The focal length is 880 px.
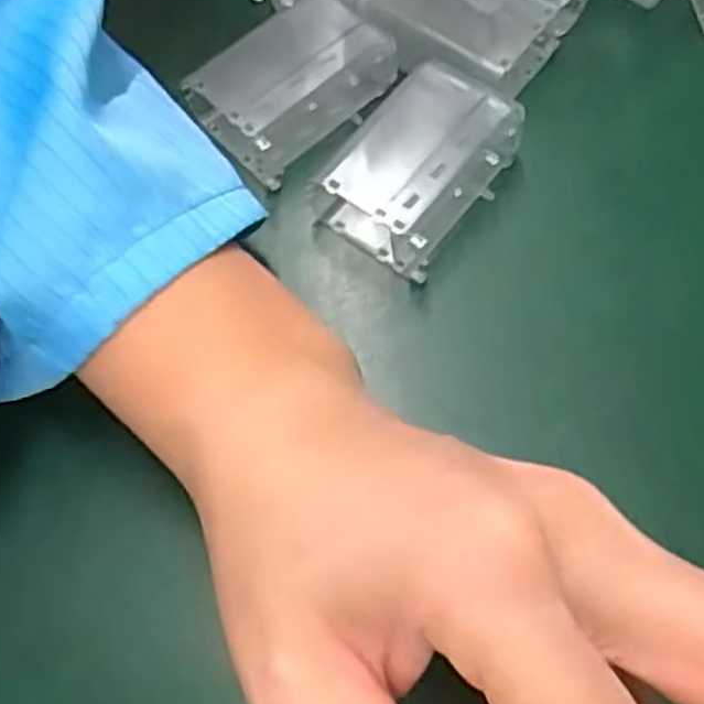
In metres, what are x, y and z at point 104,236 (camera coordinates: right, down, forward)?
(-0.055, -0.026, 0.196)

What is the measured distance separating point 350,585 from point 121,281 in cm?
8.9

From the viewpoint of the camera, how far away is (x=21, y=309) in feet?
0.641

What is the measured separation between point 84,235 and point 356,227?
3.79 inches

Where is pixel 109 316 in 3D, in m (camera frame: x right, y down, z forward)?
(-0.053, -0.008, 0.194)

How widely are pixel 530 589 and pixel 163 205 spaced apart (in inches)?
4.89

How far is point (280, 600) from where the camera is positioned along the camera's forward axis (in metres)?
0.152

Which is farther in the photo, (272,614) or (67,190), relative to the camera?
(67,190)

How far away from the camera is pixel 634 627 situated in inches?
5.56

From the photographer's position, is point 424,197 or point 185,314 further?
point 424,197

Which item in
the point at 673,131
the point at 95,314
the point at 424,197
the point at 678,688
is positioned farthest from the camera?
the point at 673,131

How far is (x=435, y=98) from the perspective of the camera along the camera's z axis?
261 millimetres

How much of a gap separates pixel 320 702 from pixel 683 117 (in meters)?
0.220

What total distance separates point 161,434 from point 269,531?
1.87 inches

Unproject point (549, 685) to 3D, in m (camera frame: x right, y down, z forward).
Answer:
(0.028, 0.047, 0.125)

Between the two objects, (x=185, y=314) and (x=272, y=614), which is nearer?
(x=272, y=614)

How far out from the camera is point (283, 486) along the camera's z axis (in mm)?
166

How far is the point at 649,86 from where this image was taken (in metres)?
0.285

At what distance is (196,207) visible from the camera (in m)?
0.215

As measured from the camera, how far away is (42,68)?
0.683ft

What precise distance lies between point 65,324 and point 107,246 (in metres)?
0.020

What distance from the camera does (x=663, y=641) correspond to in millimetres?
140

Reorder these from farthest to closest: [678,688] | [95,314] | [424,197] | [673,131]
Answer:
1. [673,131]
2. [424,197]
3. [95,314]
4. [678,688]
